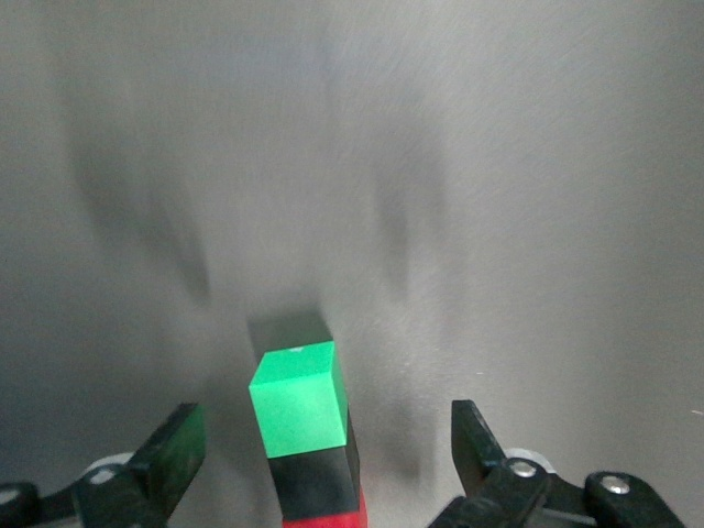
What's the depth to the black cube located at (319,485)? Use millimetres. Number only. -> 167
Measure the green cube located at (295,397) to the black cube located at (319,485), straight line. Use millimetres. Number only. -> 38
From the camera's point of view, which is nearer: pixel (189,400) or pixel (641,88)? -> pixel (641,88)
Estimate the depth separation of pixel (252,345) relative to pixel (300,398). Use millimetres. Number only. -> 43
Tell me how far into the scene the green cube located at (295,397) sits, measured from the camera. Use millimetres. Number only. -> 161
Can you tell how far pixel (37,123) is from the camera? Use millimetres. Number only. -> 179
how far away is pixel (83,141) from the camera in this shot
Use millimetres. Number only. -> 181
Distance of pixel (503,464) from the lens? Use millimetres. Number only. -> 108
